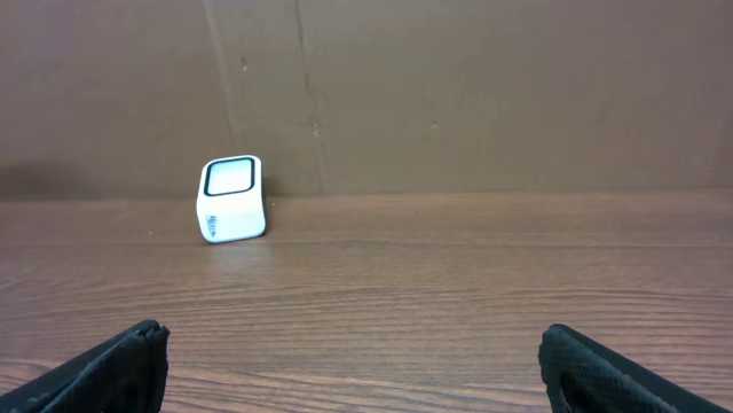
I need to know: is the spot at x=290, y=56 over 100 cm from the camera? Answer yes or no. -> No
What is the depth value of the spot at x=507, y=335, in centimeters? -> 33.4
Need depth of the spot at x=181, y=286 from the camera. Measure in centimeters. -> 44.3
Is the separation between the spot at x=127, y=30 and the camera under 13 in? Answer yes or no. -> No
